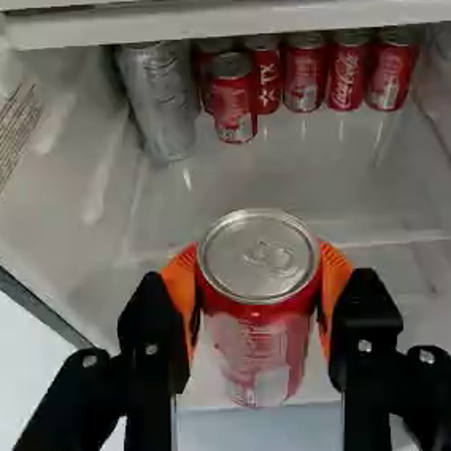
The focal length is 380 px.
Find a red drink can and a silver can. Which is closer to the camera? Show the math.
Red drink can: pixel (232, 70), depth ≈ 42.8 cm
Silver can: pixel (154, 67), depth ≈ 37.7 cm
Depths: 37.7 < 42.8
Closer to the camera: silver can
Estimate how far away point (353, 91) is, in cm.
50.3
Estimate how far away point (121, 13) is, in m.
0.210
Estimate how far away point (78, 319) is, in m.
0.320
